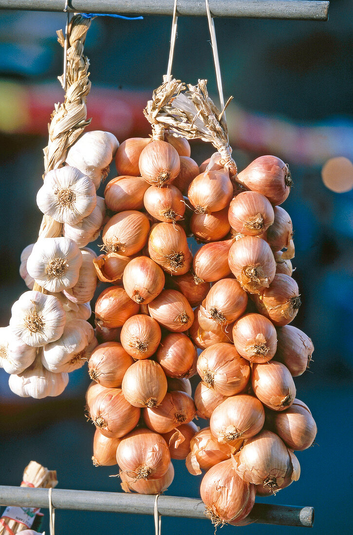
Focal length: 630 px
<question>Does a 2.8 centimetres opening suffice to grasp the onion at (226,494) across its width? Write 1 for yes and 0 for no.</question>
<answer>0</answer>
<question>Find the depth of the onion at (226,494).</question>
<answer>approximately 57.0 centimetres</answer>
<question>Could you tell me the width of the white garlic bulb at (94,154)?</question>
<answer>approximately 4.6 centimetres</answer>
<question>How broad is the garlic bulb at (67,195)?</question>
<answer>approximately 5.6 centimetres</answer>
